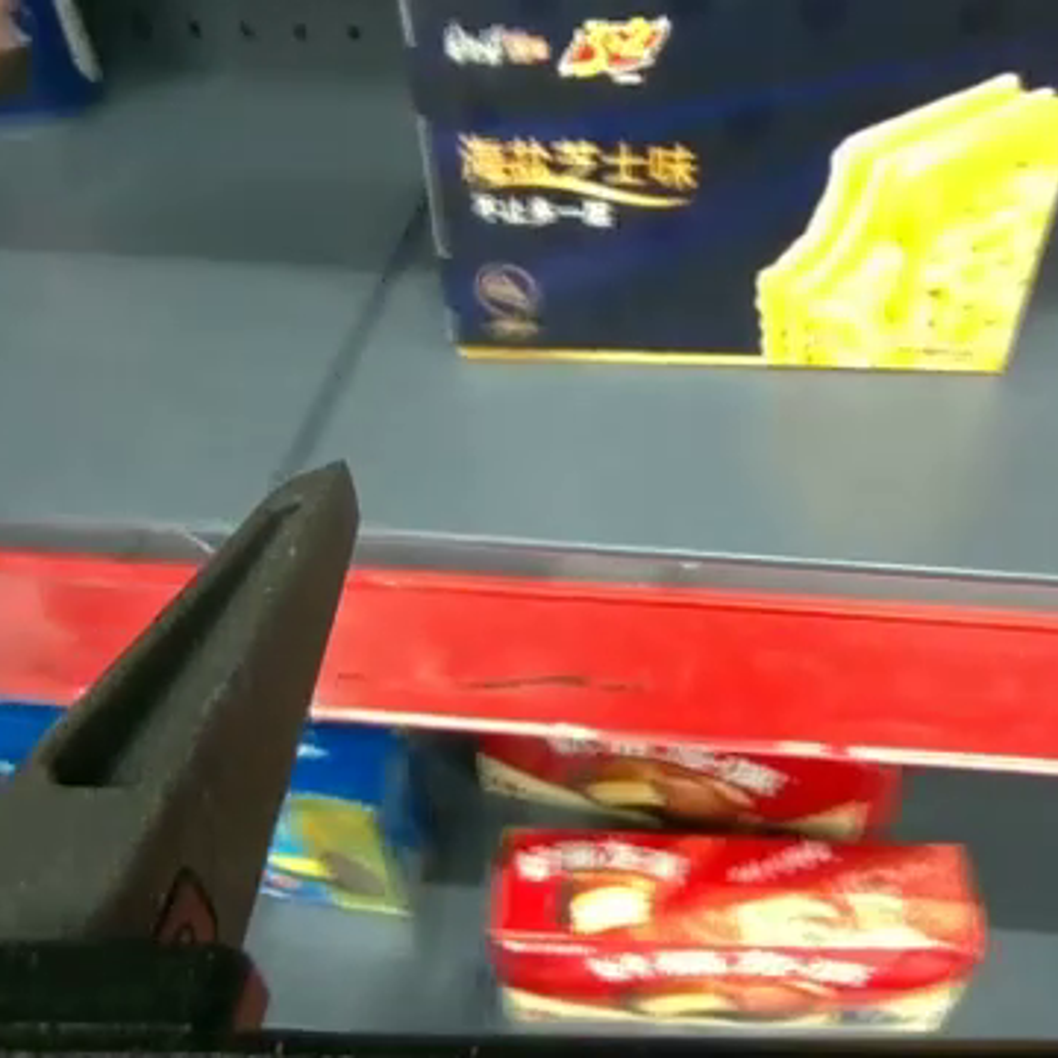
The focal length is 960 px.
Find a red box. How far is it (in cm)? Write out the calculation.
Location: (656, 927)
Edges: (491, 922), (982, 940)
Size in the image = √((982 - 491)² + (940 - 922)²) = 491 px
Physical size ≈ 26.2 cm
Depth = focal length · physical size / size in the image = 960 · 26.2 / 491 = 51.2 cm
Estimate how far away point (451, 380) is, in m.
0.288
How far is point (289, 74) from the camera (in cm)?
41.6
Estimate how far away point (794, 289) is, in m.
0.283
